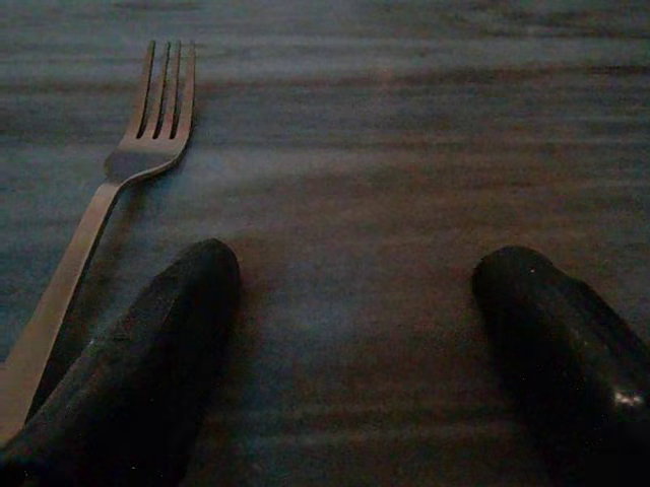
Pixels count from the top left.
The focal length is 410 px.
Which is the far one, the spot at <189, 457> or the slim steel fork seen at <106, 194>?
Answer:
The slim steel fork seen at <106, 194>
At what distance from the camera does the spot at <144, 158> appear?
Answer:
12.1 cm
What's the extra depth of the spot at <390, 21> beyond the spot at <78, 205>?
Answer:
6.1 cm
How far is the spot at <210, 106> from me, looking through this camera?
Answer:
14.6 cm
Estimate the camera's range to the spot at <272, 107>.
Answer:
14.6 cm
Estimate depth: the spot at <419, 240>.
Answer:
10.9 cm
